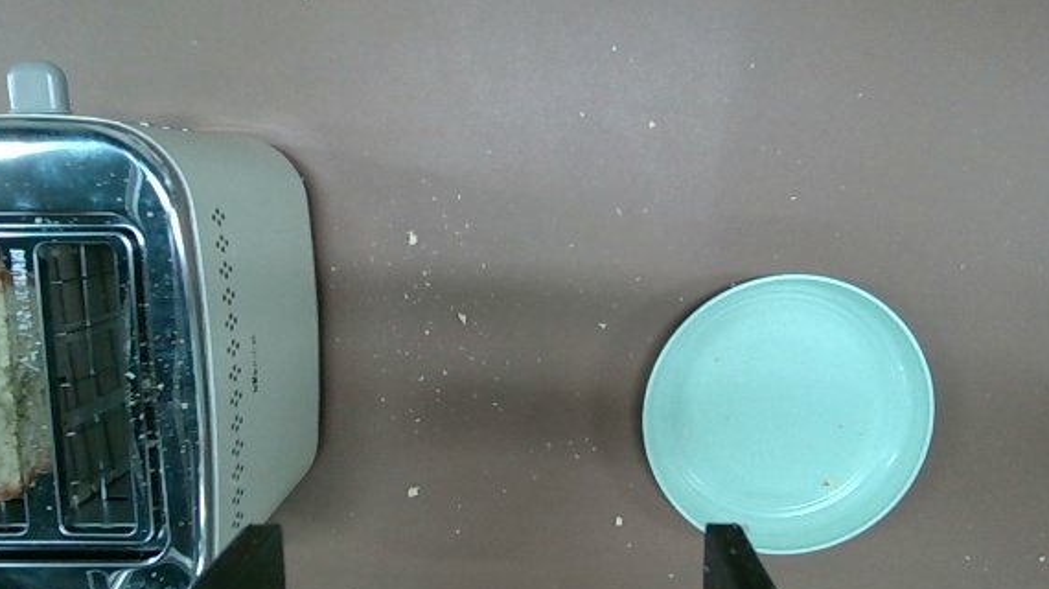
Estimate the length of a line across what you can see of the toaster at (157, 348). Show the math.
Actual span ≈ 17.4 cm
Edges: (17, 348), (317, 348)
Apparent span = 317 − 17 = 300 px
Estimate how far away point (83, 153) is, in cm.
30.7
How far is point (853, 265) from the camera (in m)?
0.49
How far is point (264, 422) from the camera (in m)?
0.39
